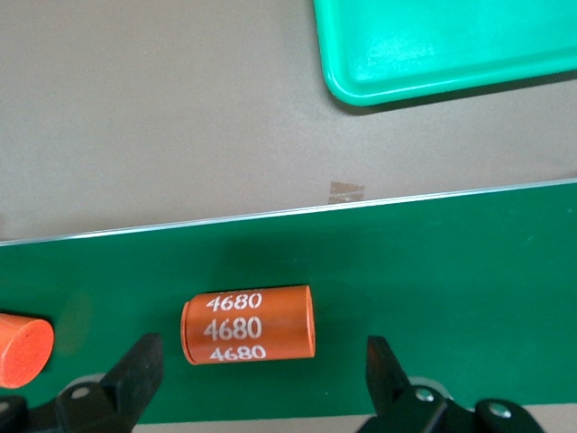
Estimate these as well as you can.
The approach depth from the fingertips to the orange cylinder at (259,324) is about 47mm.
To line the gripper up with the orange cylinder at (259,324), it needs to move 8mm to the left.
